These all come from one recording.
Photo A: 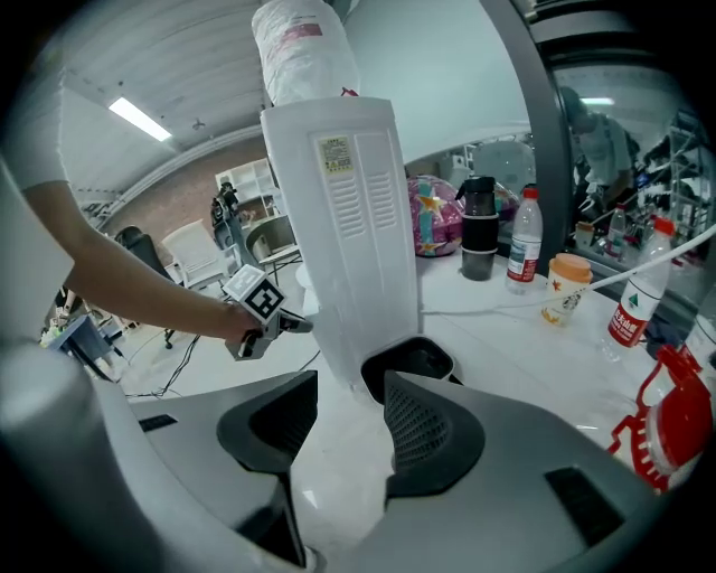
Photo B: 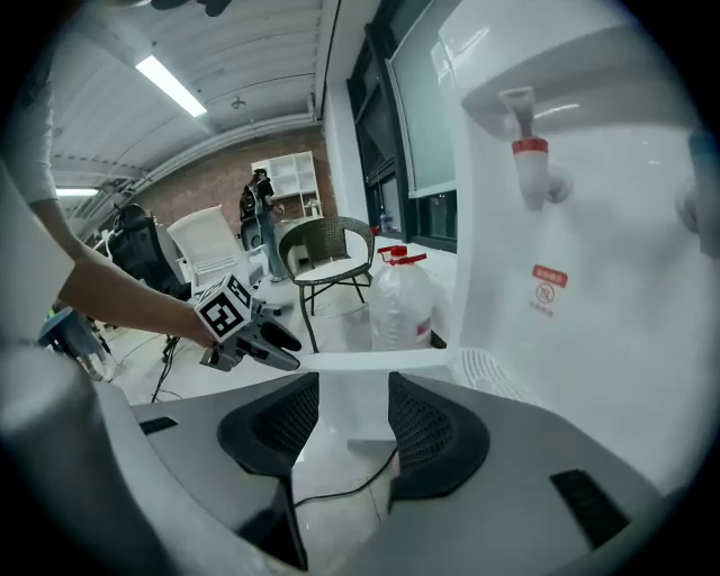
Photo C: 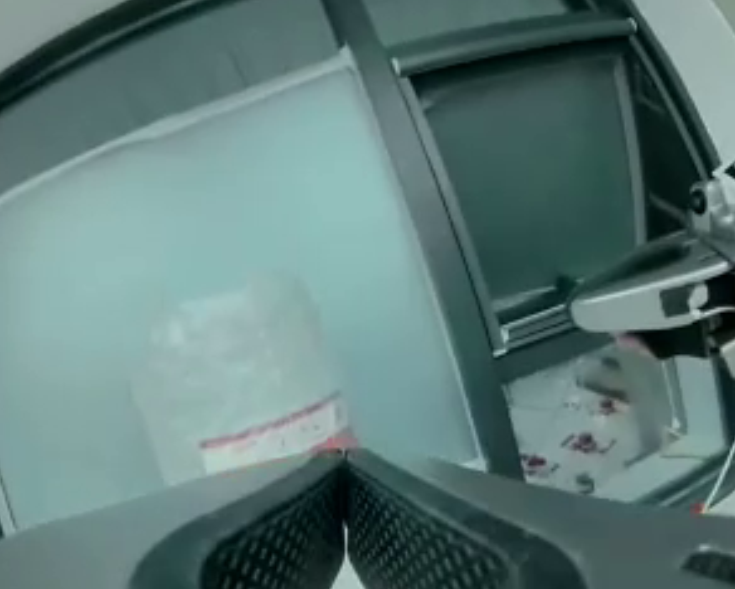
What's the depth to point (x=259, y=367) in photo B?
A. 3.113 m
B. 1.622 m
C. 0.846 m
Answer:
C
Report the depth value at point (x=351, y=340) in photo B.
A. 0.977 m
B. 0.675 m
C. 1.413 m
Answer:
A
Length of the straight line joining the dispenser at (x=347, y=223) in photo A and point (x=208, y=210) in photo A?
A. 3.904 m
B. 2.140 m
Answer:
A
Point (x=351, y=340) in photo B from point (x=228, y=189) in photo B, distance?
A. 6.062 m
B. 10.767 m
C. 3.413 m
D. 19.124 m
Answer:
C
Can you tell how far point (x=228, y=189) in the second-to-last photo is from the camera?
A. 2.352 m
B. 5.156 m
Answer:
A
